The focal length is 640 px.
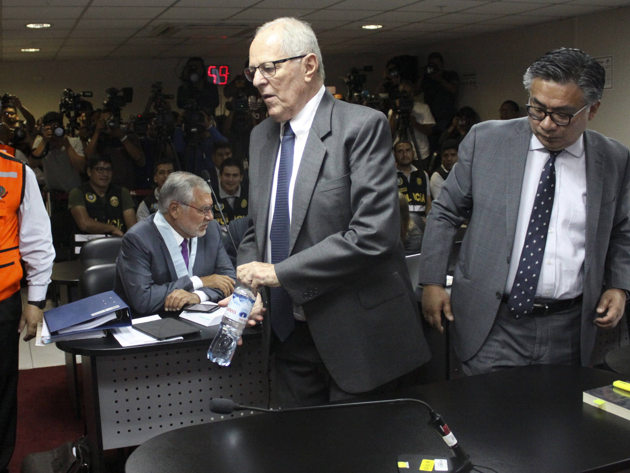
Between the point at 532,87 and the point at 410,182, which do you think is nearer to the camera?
the point at 532,87

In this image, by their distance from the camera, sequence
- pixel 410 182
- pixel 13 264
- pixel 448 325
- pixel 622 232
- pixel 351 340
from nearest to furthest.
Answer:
pixel 351 340 → pixel 622 232 → pixel 13 264 → pixel 448 325 → pixel 410 182

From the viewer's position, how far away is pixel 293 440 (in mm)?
1271

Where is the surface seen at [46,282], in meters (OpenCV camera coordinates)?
(-1.04, 0.18, 2.43)

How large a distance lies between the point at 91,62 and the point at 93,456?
775 cm

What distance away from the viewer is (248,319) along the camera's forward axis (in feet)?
5.30

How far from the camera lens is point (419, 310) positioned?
2.79 meters

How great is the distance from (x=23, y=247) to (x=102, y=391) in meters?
0.65

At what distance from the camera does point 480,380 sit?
159 centimetres

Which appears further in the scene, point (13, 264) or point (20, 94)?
point (20, 94)

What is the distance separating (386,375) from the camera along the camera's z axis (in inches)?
61.5

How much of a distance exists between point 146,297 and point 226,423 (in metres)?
1.27

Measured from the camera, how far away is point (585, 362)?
5.79 ft

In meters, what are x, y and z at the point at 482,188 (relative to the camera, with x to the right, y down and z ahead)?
(0.47, -0.13, 1.79)

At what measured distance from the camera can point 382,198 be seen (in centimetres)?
149

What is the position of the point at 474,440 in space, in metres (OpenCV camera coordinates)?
(0.32, 0.41, 1.28)

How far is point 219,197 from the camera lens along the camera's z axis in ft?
17.8

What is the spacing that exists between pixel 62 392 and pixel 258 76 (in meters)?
2.68

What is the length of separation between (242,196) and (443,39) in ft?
14.4

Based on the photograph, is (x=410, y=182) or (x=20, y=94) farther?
(x=20, y=94)

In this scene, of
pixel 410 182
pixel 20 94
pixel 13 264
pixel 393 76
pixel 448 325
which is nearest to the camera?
pixel 13 264

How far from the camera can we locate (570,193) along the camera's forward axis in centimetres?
175

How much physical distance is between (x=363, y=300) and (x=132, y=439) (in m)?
1.16
